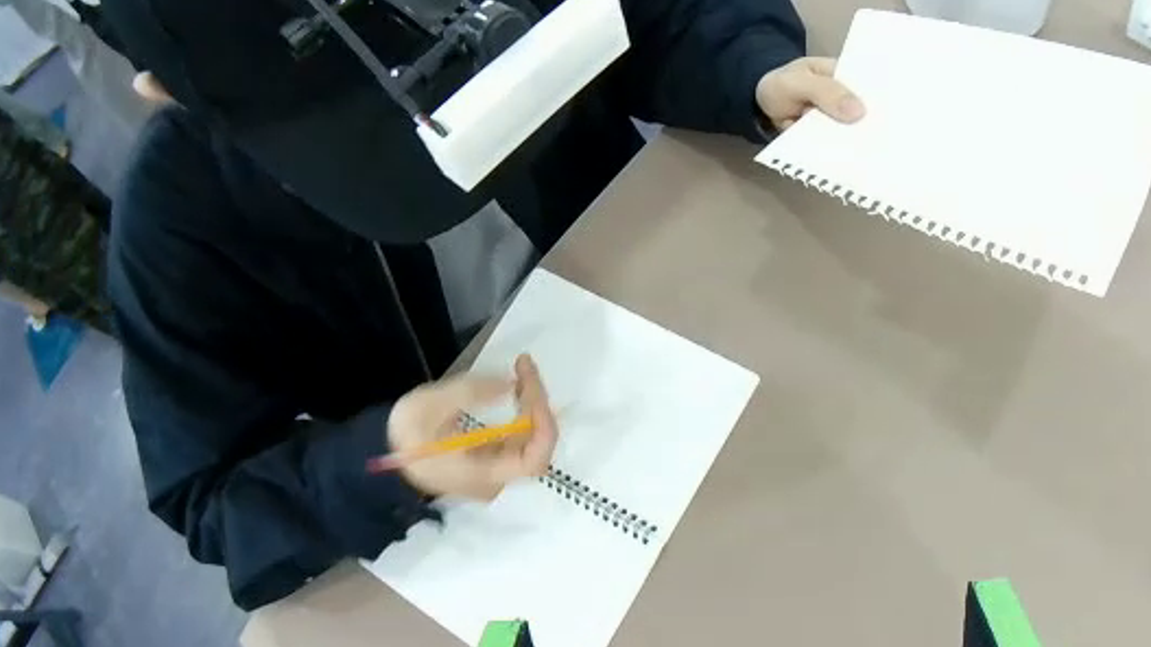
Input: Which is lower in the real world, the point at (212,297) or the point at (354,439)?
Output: Of the point at (212,297) and the point at (354,439), the point at (354,439) is lower.
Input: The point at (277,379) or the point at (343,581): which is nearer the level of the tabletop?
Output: Of the point at (277,379) and the point at (343,581), the point at (343,581) is lower.
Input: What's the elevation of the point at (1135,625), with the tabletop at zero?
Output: The point at (1135,625) is 0.000 m above the tabletop.
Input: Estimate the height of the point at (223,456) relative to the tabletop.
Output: Relative to the tabletop, the height of the point at (223,456) is 0.089 m.
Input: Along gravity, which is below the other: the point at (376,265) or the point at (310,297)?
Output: Of the point at (376,265) and the point at (310,297), the point at (376,265) is lower.
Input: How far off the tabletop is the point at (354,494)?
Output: Measured up from the tabletop, the point at (354,494) is at 0.081 m.
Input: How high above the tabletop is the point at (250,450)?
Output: Measured up from the tabletop, the point at (250,450) is at 0.069 m.
